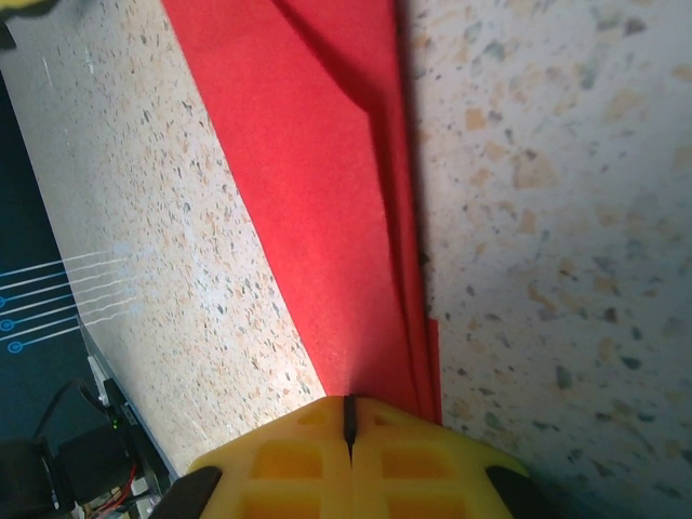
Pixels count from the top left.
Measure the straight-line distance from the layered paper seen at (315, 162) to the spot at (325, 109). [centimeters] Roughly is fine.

About 1 cm.

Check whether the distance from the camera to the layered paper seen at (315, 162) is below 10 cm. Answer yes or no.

Yes.

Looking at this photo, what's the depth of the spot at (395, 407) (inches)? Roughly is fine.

About 3 in.

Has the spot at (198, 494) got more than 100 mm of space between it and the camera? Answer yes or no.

No.

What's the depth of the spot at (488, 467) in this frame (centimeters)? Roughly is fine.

About 6 cm.

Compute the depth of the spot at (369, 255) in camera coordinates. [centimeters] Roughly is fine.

About 7 cm.

